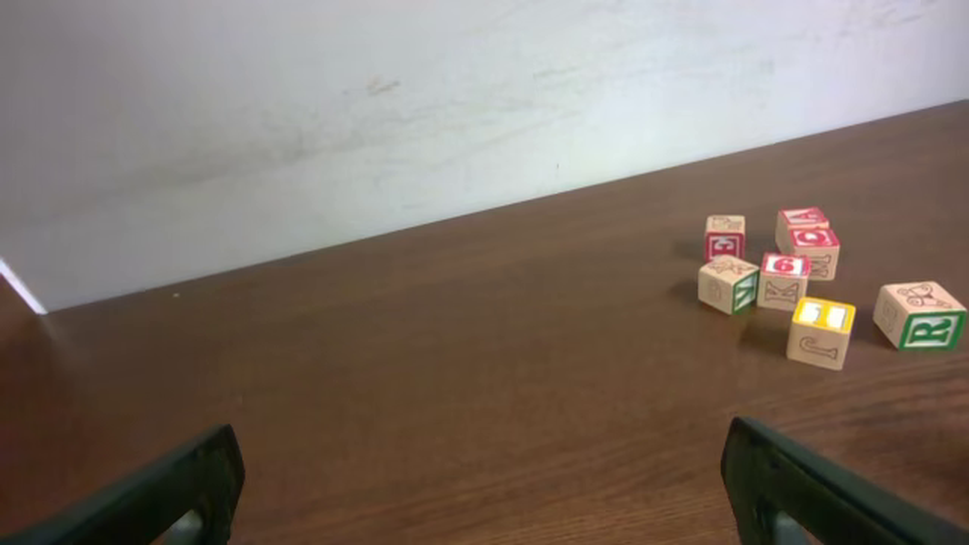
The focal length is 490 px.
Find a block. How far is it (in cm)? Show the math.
Position in the image: (919, 315)
Edge pixels: (919, 282), (919, 348)
Size in pixels = 348 - 282 = 66 px
Physical size ≈ 4.2 cm
Depth = focal length · physical size / size in pixels = 490 · 4.2 / 66 = 31.2 cm
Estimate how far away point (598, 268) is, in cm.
46.1
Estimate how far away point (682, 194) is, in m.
0.561
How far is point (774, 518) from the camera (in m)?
0.079
